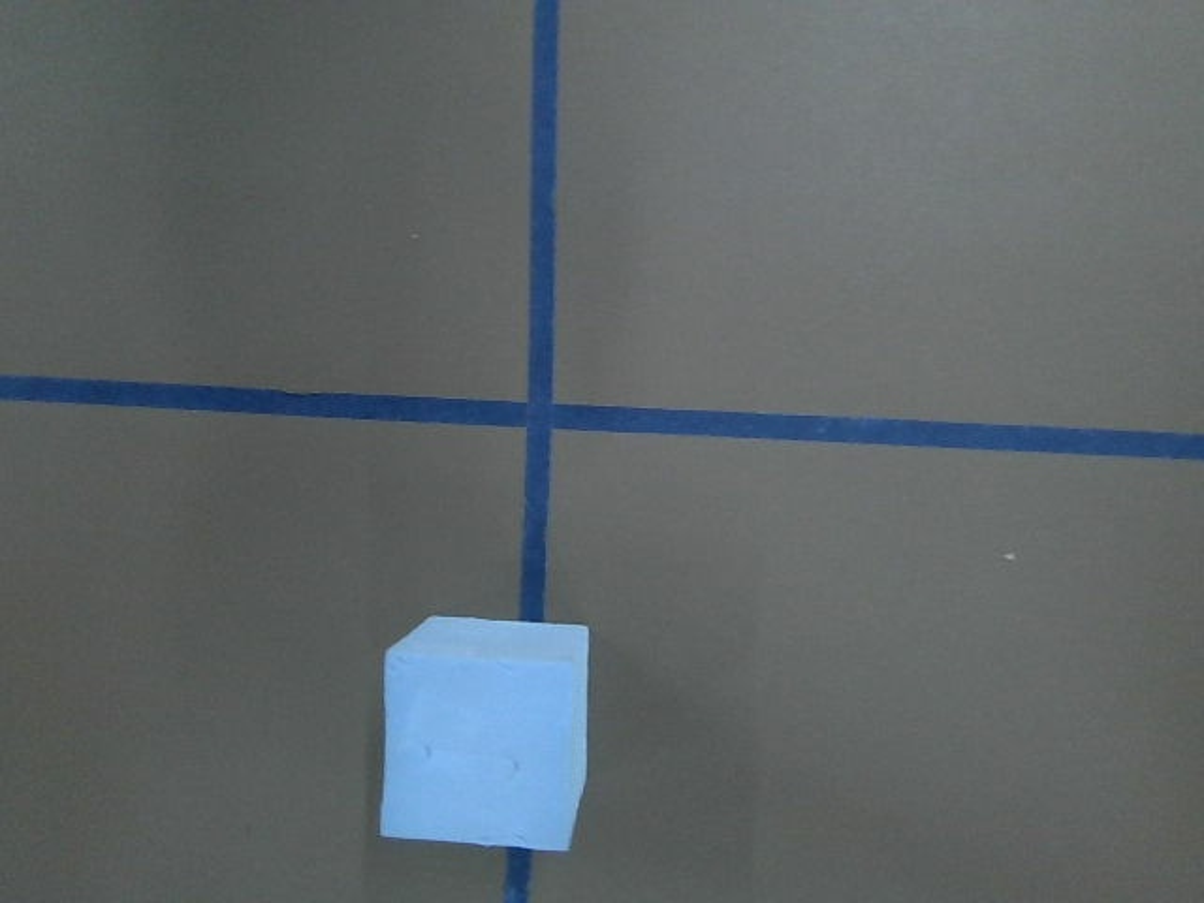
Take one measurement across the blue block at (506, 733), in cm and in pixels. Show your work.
Physical span ≈ 6.3 cm
Edge pixels: (386, 731), (586, 735)
Apparent span = √((586 - 386)² + (735 - 731)²) = 200 px
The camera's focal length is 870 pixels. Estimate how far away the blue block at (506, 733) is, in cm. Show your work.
Depth = focal length · physical span / apparent span = 870 · 6.3 / 200 = 27.4 cm
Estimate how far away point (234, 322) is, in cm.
34.1
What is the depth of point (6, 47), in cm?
34.6
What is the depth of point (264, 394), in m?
0.341
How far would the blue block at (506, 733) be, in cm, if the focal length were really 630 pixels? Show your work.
Depth = focal length · physical span / apparent span = 630 · 6.3 / 200 = 19.8 cm
